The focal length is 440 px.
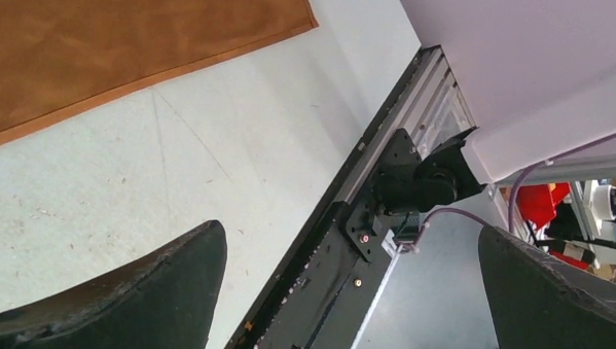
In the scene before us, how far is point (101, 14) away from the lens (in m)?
0.36

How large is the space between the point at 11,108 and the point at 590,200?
1.41 m

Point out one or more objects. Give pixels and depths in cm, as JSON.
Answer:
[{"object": "napkin", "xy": [92, 24], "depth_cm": 35.9}]

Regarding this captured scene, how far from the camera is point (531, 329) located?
9.8cm

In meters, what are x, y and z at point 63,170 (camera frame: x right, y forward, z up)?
(-0.175, 0.336, 0.003)

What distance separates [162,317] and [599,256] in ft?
5.01

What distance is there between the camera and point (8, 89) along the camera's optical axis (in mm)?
317

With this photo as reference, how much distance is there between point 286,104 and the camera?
1.624 ft

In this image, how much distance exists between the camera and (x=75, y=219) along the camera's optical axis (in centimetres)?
33.8

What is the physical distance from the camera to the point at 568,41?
2.109 ft

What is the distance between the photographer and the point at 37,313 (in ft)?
0.26

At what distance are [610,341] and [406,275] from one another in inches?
22.42

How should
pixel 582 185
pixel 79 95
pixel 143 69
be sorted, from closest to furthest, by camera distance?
pixel 79 95, pixel 143 69, pixel 582 185

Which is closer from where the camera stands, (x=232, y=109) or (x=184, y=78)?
(x=184, y=78)

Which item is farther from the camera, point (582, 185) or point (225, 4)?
point (582, 185)

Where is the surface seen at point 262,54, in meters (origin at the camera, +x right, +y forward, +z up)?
(-0.046, 0.477, 0.127)

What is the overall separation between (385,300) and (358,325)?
0.205 ft

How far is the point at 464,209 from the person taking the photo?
75.6 centimetres
